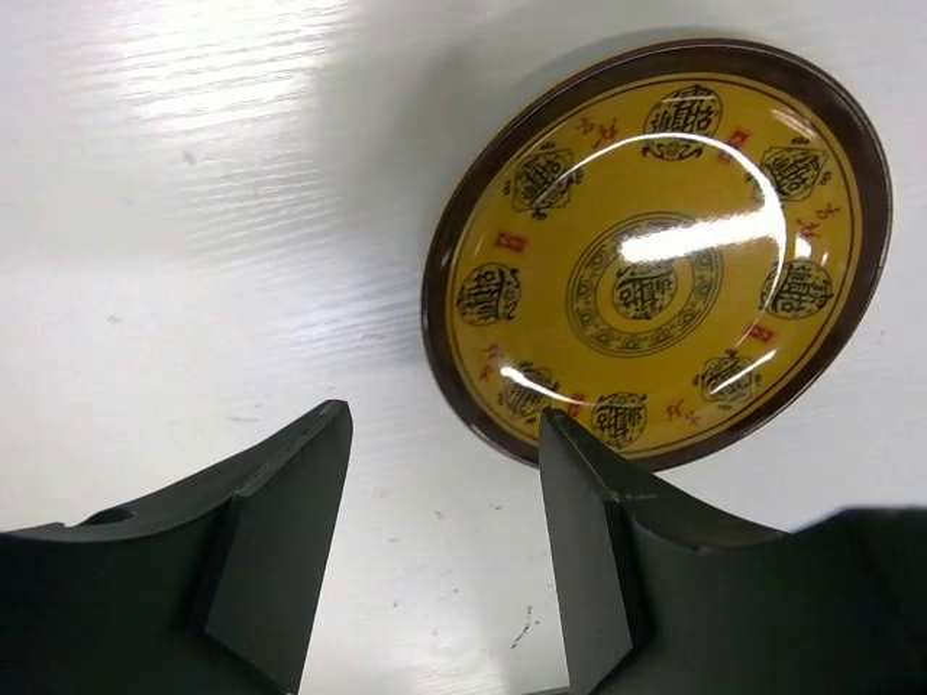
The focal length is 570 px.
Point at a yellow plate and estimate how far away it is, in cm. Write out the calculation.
Position in the image: (658, 254)
Endpoints: (479, 434), (832, 81)
Span in pixels = √((832 − 479)² + (434 − 81)²) = 499 px
True span ≈ 14.9 cm
Depth = focal length × true span / span in pixels = 570 × 14.9 / 499 = 17.0 cm
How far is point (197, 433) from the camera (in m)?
0.223
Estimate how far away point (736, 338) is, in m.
0.206
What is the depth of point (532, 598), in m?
0.297
